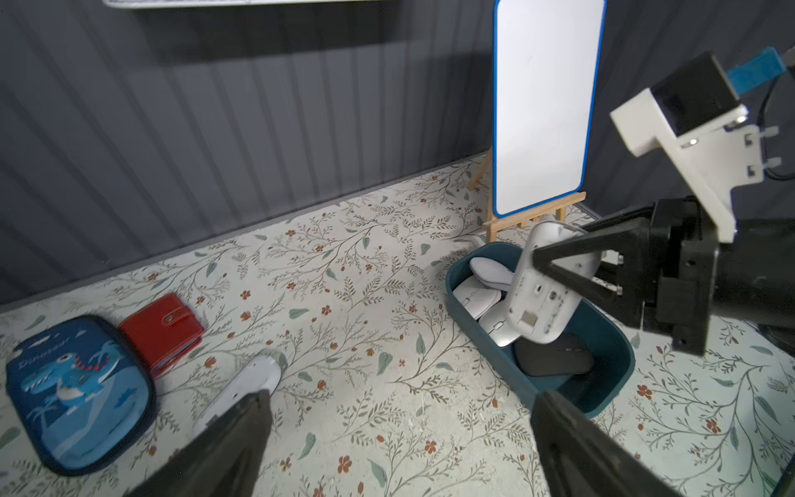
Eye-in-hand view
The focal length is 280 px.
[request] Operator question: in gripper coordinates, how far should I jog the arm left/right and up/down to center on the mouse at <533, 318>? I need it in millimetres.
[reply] The gripper should go 121 millimetres right and 77 millimetres down.
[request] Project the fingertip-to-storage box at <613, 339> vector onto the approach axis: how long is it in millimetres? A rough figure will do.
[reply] 223 millimetres along the approach axis.
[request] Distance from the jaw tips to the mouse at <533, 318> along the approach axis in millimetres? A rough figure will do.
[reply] Roughly 132 millimetres.
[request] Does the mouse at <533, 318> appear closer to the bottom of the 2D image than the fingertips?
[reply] No.
